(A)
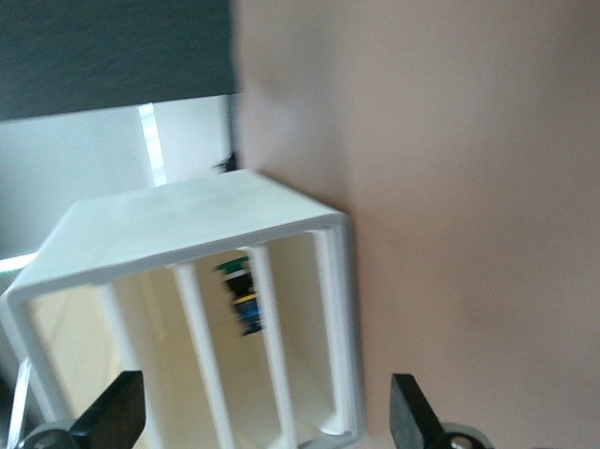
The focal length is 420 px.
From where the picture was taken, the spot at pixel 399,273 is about 336 mm away.
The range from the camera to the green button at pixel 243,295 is 419 mm.
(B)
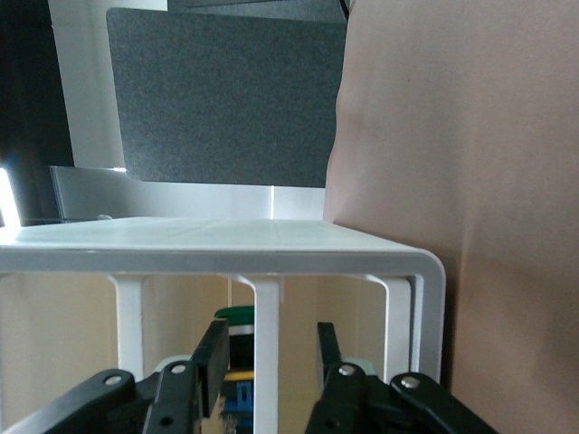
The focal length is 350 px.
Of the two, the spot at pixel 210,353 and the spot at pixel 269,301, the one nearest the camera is the spot at pixel 210,353.
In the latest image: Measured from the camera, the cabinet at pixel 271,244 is 176 mm away.
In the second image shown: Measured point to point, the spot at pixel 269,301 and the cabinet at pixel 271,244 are 28 mm apart.
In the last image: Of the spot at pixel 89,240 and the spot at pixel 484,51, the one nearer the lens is the spot at pixel 484,51.
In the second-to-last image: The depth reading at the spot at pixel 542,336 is 212 mm.
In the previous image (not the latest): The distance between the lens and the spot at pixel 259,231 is 364 mm.
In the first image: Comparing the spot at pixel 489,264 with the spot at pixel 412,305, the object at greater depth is the spot at pixel 412,305.
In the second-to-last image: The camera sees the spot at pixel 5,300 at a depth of 309 mm.
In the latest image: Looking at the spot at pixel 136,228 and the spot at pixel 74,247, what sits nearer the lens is the spot at pixel 74,247.
